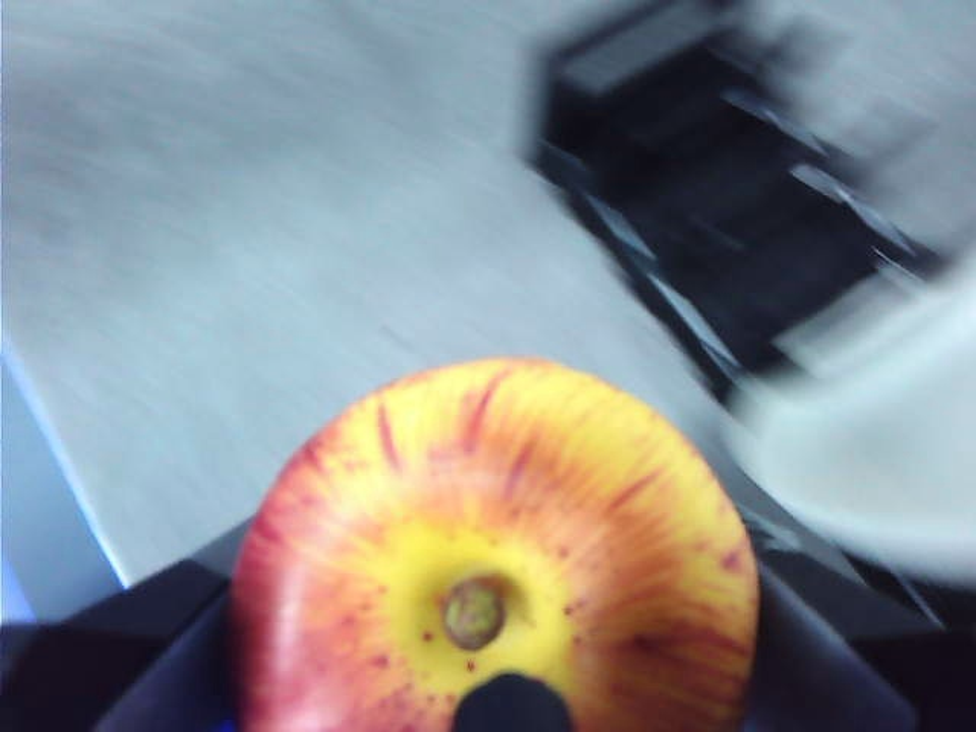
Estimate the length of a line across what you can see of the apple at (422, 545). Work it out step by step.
Real size ≈ 6.7 cm
Opposite edges: (244, 545), (749, 545)
Size in the image = 749 − 244 = 505 px
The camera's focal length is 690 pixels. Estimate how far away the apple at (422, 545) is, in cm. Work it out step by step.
Distance from the camera = focal length × real size / size in the image = 690 × 6.7 / 505 = 9.2 cm
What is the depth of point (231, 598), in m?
0.094
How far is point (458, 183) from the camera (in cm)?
34.4
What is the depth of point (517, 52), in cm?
36.4
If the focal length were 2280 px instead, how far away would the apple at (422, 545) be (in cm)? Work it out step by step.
Distance from the camera = focal length × real size / size in the image = 2280 × 6.7 / 505 = 30.2 cm
